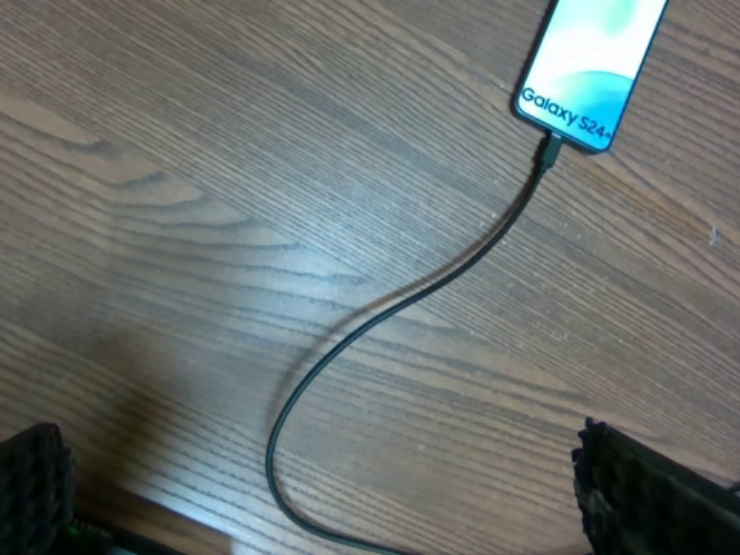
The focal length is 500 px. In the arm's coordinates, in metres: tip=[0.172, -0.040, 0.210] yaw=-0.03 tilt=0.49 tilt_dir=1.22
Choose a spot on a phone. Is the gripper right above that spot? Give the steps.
Phone: at (594, 45)
Going straight down, the gripper lands at: (247, 334)
Error right in the picture: about 0.230 m
Error up in the picture: about 0.196 m
Picture right, in the arm's axes = (cos(yaw), sin(yaw)) = (cos(-0.03), sin(-0.03)) = (1.000, -0.030)
Picture up, in the arm's axes = (-sin(yaw), cos(yaw)) = (0.030, 1.000)
Move = error right * picture right + error up * picture up = 0.230 * (1.000, -0.030) + 0.196 * (0.030, 1.000) = (0.236, 0.189) m
New position = tip + move = (0.172, -0.040) + (0.236, 0.189) = (0.408, 0.149) m
Length of the move = sqrt(0.236^2 + 0.189^2) = 0.302 m
Lined up (within 0.02 m)? 0.302 >= 0.02, so no
